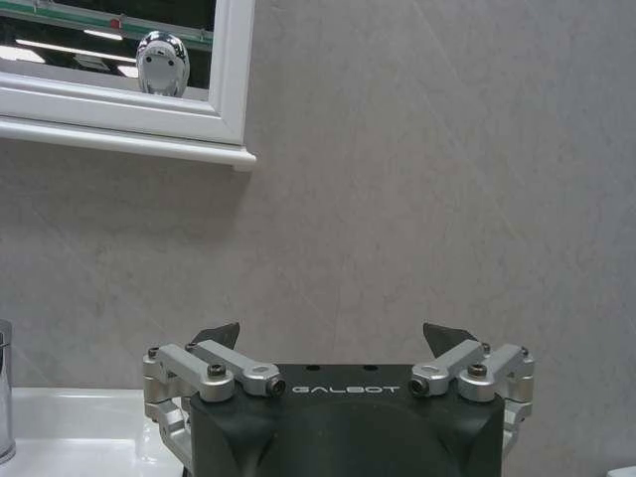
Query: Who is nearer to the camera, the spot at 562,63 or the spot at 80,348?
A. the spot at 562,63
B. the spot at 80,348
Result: B.
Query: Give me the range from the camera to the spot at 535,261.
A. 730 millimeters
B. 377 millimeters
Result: A.
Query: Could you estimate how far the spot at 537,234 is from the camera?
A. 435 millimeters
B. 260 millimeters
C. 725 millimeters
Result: C.
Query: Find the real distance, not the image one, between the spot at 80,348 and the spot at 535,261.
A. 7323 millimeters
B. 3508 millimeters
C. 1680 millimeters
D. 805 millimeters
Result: D.
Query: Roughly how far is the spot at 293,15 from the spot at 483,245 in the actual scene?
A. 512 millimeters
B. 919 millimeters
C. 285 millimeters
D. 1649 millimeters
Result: A.
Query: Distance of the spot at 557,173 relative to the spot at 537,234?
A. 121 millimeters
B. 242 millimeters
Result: A.
